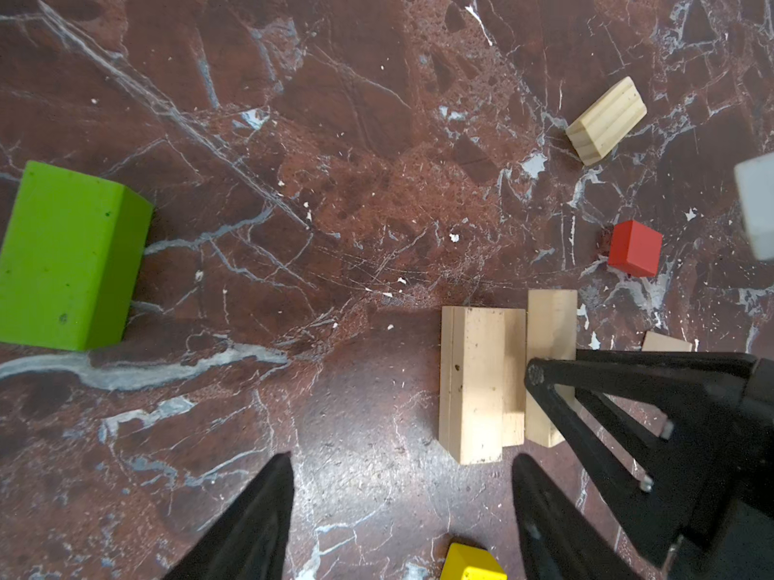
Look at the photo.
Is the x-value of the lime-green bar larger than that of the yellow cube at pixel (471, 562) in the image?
No

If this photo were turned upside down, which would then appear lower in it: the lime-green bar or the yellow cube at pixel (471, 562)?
The lime-green bar

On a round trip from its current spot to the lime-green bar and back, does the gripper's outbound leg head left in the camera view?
Yes

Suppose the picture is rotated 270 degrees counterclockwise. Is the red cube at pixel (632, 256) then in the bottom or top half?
Bottom

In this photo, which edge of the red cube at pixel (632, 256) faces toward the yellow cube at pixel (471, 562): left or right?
Left

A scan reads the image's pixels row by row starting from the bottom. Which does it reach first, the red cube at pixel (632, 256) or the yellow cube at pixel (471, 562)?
The yellow cube

